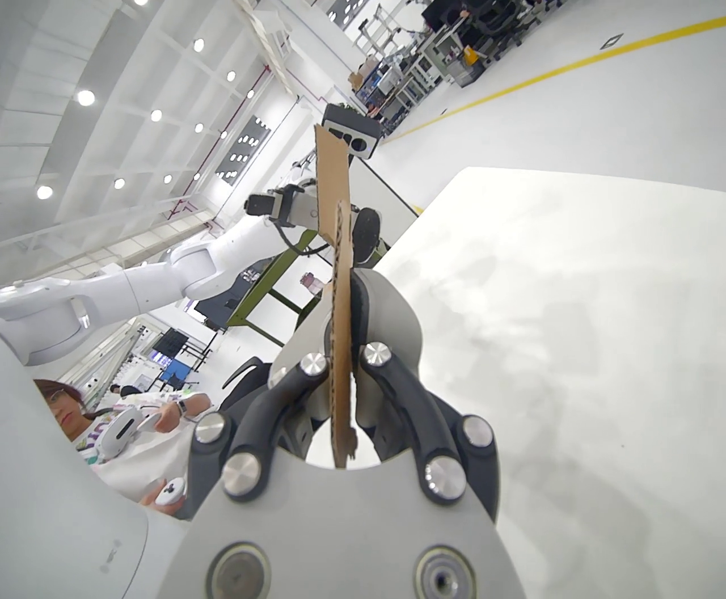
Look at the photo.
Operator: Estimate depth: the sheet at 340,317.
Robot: 9.8 centimetres.
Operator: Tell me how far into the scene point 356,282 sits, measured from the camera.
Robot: 10.7 centimetres.
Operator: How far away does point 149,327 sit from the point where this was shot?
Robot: 551.6 centimetres.
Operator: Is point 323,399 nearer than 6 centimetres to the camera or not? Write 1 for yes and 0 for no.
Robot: 0
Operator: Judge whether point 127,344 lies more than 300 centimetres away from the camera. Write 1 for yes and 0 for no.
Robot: 1
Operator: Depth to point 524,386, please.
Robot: 24.5 centimetres.
